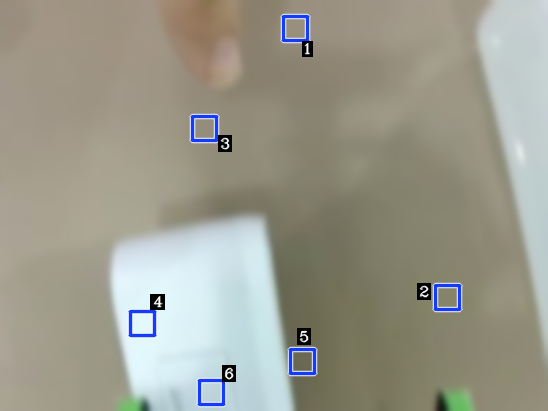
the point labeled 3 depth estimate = 21.8 centimetres
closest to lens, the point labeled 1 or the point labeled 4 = the point labeled 4
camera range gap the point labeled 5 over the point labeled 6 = 7.4 centimetres
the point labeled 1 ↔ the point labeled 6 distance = 15.1 centimetres
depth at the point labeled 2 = 22.4 centimetres
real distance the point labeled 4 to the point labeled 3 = 9.7 centimetres
